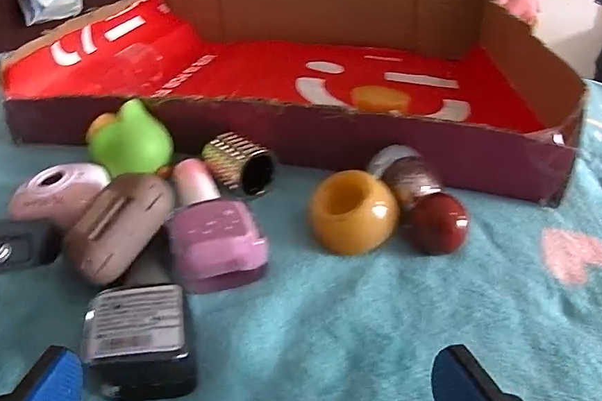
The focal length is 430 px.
**After img = np.flipud(img), which side of the pink bottle seen at (x=217, y=245) is the yellow round block seen at (x=352, y=207) on, right or left?**
Right

**If the image were rotated 90 degrees clockwise, would the pink bottle seen at (x=217, y=245) be above or below the yellow round block seen at (x=352, y=207)?**
Above

